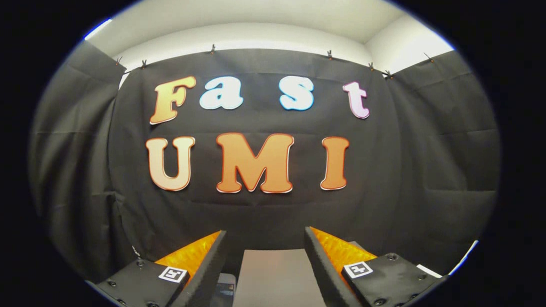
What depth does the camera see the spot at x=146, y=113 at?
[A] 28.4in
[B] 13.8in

A

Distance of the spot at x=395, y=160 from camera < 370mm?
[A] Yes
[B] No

B

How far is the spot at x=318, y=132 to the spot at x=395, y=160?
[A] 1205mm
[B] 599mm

B

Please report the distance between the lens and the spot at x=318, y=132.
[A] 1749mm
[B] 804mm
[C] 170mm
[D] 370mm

B

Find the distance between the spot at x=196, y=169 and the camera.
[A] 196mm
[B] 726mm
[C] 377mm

B

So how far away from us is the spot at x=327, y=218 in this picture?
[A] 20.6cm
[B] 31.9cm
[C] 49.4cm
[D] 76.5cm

D

